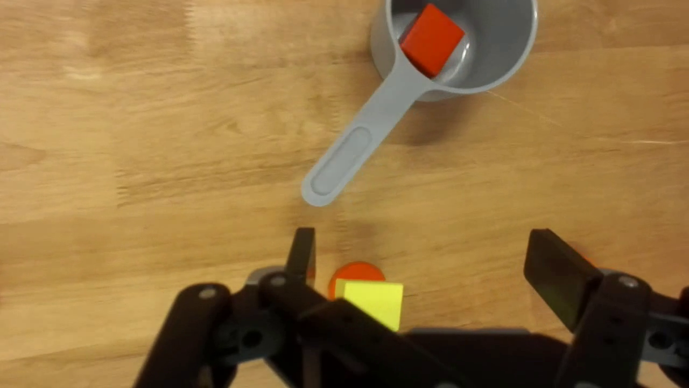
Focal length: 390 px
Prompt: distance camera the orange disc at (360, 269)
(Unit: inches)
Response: 9.9

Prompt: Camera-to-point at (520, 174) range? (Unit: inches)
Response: 11.1

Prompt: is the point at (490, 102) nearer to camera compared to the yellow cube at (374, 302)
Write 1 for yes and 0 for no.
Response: 0

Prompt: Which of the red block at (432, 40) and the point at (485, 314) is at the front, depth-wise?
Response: red block at (432, 40)

